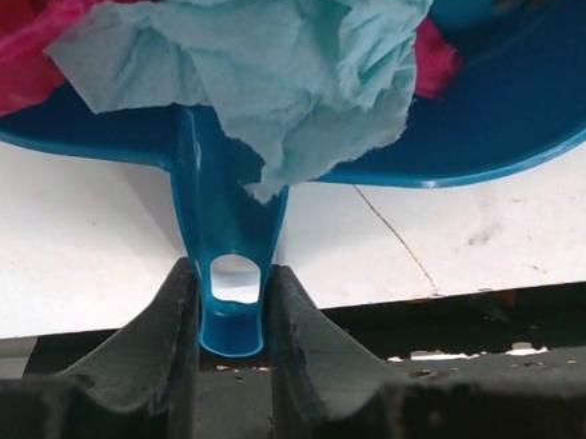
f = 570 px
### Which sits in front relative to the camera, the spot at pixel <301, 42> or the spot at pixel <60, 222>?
spot at pixel <301, 42>

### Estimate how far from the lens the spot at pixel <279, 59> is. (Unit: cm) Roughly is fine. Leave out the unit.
8

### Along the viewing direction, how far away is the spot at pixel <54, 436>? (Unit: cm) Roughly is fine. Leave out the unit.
4

